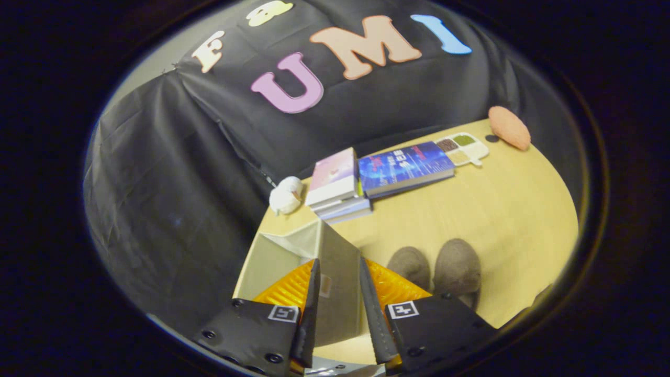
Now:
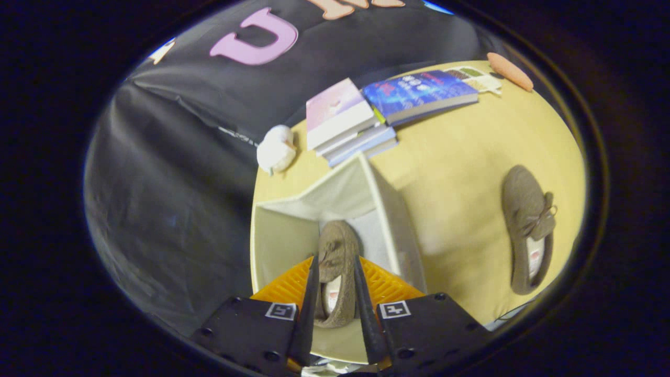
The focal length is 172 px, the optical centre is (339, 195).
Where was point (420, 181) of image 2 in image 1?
[376, 244]
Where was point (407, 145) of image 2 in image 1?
[377, 214]
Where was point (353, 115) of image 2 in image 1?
[339, 186]
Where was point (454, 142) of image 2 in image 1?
[414, 215]
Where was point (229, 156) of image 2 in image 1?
[249, 188]
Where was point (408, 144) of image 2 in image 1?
[378, 214]
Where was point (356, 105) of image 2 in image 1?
[346, 177]
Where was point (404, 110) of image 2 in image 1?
[380, 187]
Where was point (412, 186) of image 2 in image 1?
[369, 246]
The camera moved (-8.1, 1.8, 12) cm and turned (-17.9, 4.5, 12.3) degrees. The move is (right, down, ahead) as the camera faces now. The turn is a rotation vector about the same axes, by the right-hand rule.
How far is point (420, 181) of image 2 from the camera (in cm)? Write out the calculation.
Same point in image 1: (376, 244)
Lens distortion: too large to triangulate
Depth ≈ 29.4 cm
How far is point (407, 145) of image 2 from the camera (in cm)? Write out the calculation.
Same point in image 1: (377, 214)
Lens distortion: too large to triangulate
Depth ≈ 33.0 cm
